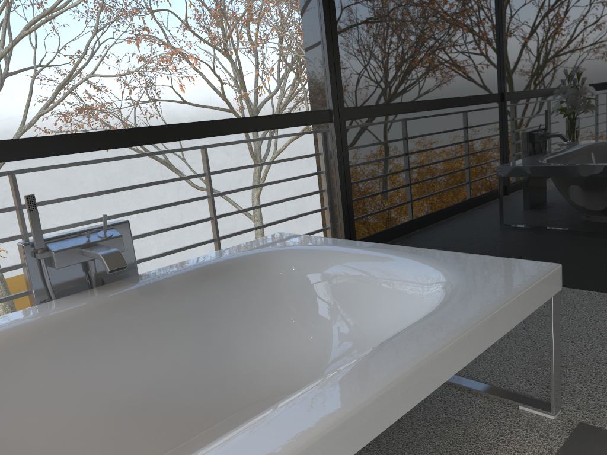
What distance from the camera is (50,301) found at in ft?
6.04

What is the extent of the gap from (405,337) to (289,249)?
1.06 m

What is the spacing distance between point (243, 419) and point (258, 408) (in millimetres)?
78

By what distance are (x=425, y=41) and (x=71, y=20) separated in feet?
8.87

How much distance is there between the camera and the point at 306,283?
215 centimetres

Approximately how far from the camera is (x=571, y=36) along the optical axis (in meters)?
2.55

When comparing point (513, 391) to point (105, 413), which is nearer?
point (105, 413)

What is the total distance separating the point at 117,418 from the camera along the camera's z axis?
1702mm

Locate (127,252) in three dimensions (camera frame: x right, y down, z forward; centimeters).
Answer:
(-70, 12, 209)

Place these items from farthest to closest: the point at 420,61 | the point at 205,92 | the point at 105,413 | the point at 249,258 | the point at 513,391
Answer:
1. the point at 205,92
2. the point at 420,61
3. the point at 249,258
4. the point at 513,391
5. the point at 105,413

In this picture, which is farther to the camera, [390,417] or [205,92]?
[205,92]

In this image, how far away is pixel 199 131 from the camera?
2.92 m

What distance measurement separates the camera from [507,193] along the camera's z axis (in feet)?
9.65

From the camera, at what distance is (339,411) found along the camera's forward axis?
37.7 inches

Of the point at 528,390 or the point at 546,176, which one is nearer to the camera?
the point at 528,390

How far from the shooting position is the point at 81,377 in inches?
66.6

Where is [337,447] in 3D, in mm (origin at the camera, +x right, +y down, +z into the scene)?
(60, 399, 929)

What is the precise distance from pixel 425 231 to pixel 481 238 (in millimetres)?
381

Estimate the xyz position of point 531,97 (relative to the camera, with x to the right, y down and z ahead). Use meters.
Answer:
(1.19, -0.65, 2.74)

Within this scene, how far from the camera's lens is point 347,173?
147 inches

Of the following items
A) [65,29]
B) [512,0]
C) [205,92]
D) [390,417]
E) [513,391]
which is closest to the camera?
[390,417]

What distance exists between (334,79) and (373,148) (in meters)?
0.56

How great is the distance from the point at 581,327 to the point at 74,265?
2137 mm
